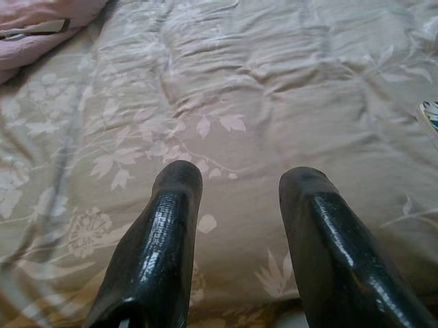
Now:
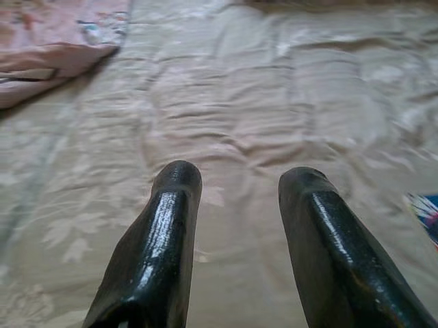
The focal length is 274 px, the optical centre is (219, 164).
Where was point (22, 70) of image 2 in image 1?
[36, 24]
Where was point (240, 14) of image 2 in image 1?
out of view
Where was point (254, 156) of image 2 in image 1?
[270, 83]
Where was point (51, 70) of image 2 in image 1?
[62, 20]
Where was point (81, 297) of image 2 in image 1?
[132, 213]
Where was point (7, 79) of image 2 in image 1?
[24, 35]
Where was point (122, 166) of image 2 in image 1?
[147, 105]
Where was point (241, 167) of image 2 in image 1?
[258, 94]
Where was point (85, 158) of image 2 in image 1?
[112, 102]
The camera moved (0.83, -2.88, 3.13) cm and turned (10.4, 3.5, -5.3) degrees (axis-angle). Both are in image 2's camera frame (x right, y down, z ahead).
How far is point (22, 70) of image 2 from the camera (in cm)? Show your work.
In image 1: (36, 24)
Lens distortion: small
With the camera's turn undone = (36, 24) rotated by (-10.4, -3.5, 5.3) degrees = (38, 62)
Parallax in x = 38 − 22 = 16 px
Pixels from centre = 38 − 219 = -181 px
Depth = (focal length × move right − pixels from centre × move ahead) / parallax = (274 × 0.83 − (-181) × 3.13) / 16 = (227.42 − (-566.53)) / 16 = 793.95 / 16 = 49.6 cm
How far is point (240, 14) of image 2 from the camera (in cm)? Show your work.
In image 1: out of view, so can't triangulate
Estimated depth ≈ 73.8 cm
